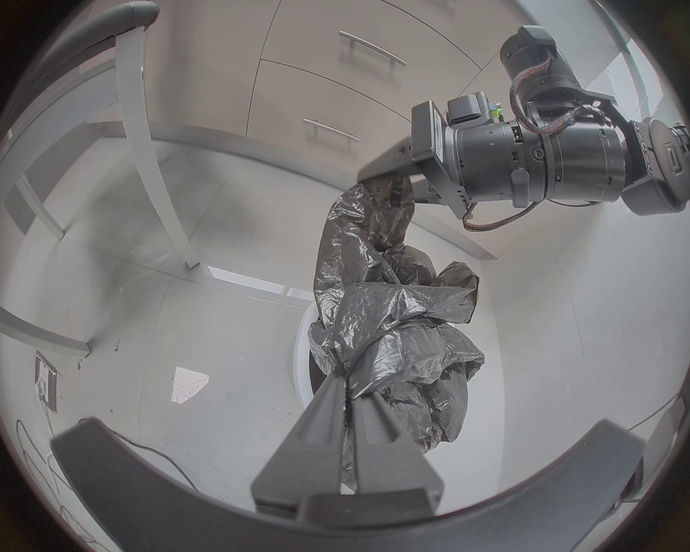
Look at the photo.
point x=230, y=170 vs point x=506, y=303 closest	point x=230, y=170
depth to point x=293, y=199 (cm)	53.6
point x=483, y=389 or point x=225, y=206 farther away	point x=483, y=389
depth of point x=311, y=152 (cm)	48.0
